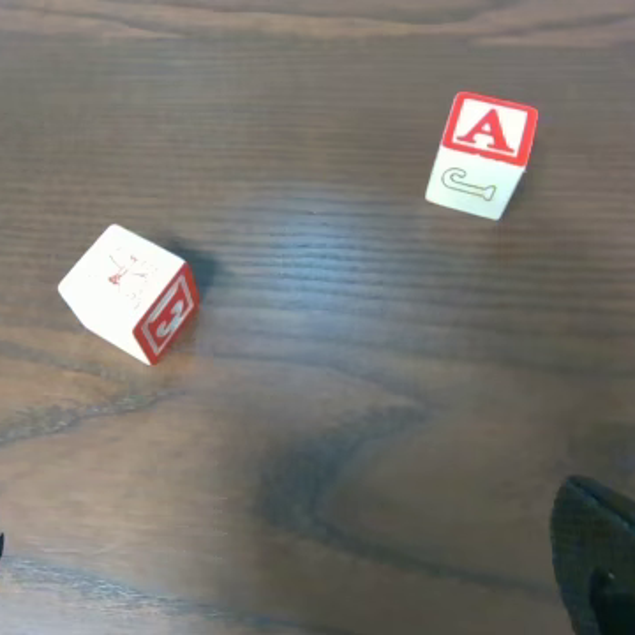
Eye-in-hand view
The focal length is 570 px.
the cube located at 126,290 distance along gripper axis: 9 centimetres
the cube located at 126,290 alignment move from the gripper's centerline: 4 centimetres left and 0 centimetres up
